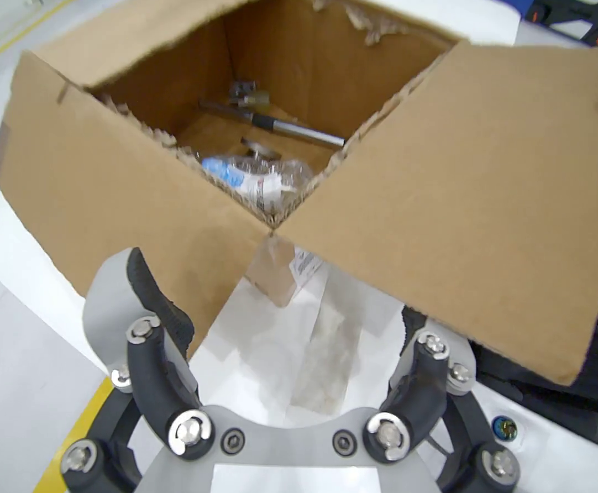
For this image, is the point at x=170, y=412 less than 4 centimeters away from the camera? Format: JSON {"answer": false}
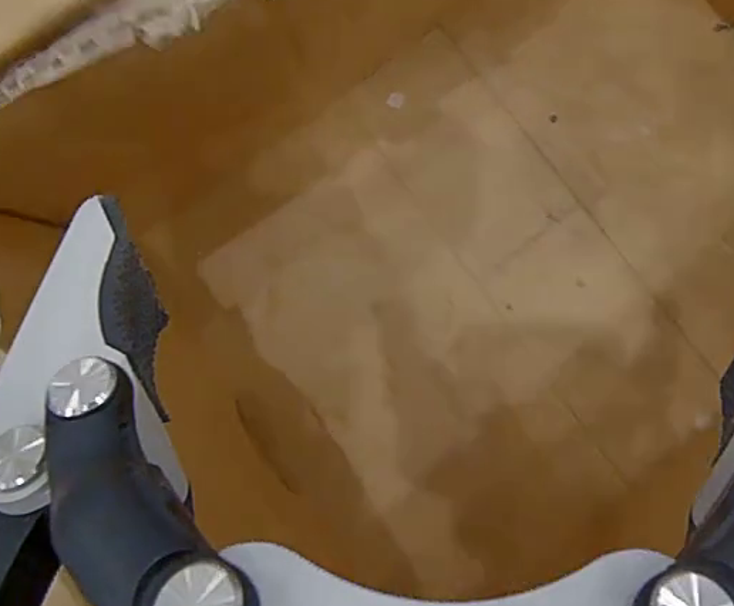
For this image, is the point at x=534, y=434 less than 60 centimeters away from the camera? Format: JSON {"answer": true}
